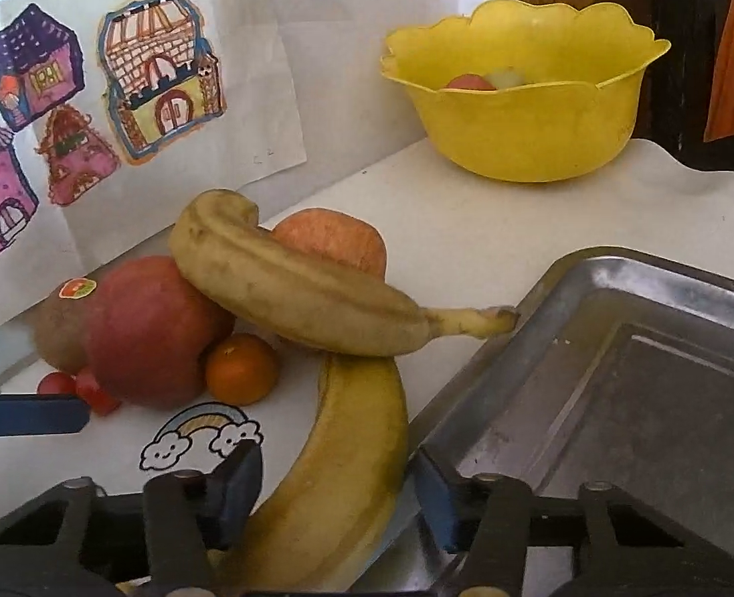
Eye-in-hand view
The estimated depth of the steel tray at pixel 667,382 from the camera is 190 mm.
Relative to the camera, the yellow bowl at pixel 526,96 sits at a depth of 269 mm.
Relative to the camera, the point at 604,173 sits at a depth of 353 mm.
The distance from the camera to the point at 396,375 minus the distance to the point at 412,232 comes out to -151 mm.
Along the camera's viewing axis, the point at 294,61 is 345 mm out.
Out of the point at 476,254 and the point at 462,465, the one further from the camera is the point at 476,254.
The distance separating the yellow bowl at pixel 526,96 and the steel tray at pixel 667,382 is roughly 177 mm.
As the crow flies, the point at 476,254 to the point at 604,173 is 153 mm.
